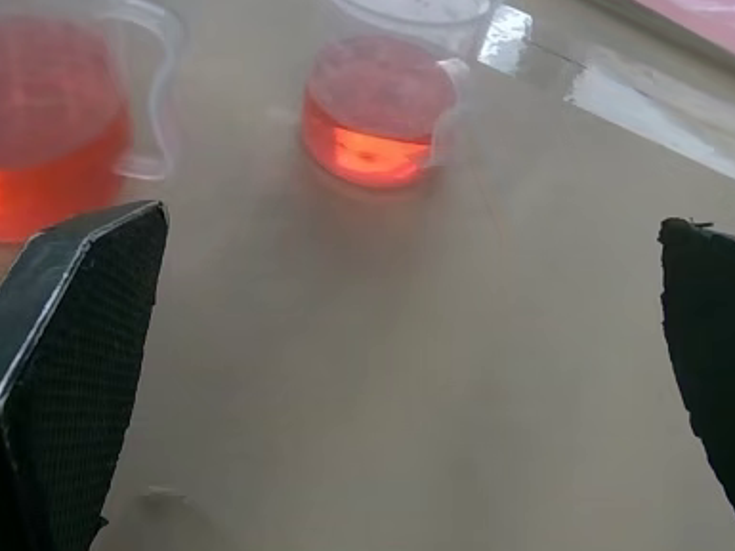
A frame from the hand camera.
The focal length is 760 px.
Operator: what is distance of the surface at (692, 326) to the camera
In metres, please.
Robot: 0.095
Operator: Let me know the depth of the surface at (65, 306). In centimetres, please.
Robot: 6.8
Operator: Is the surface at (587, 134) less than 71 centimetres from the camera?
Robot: yep
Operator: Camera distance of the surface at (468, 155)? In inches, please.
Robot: 12.7
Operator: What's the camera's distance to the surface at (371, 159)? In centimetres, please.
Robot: 29.1
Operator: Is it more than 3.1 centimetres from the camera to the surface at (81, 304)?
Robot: yep
